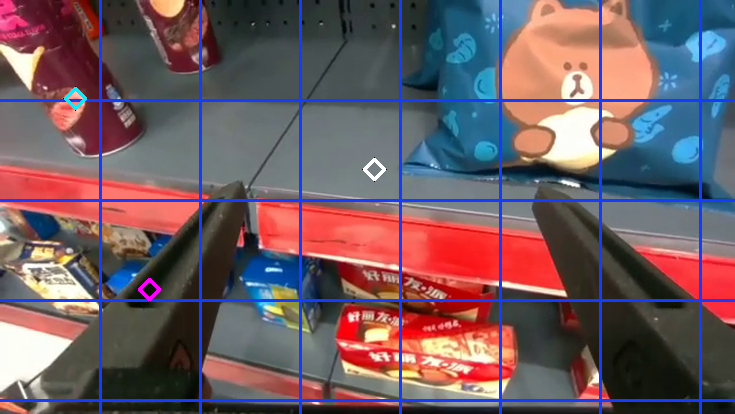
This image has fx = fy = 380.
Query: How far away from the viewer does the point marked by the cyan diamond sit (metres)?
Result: 0.309
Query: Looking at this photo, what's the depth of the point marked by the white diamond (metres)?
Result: 0.301
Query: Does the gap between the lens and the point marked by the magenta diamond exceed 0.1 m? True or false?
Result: false
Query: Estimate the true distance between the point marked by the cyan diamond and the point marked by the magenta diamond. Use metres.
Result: 0.315
